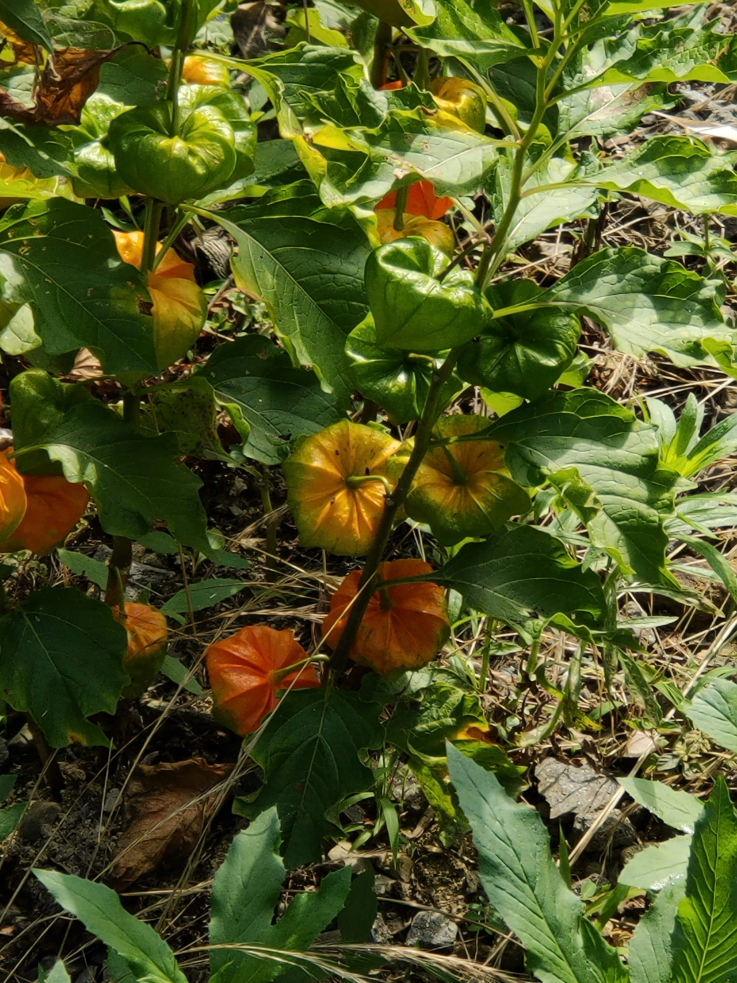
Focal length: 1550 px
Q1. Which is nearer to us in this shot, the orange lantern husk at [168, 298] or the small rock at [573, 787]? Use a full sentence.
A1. Looking at the orange lantern husk at [168, 298] and the small rock at [573, 787], the camera sits closer to the orange lantern husk.

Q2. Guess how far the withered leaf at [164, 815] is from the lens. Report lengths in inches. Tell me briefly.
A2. The withered leaf at [164, 815] sits 26.9 inches from the camera.

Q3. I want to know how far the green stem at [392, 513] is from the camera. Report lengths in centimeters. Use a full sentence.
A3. The range from the camera to the green stem at [392, 513] is 62.3 centimeters.

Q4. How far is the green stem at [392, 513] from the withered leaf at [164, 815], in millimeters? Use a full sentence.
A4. The green stem at [392, 513] and the withered leaf at [164, 815] sit about 177 millimeters from each other.

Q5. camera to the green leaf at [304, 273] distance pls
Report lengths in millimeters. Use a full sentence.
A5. The green leaf at [304, 273] is at a depth of 608 millimeters.

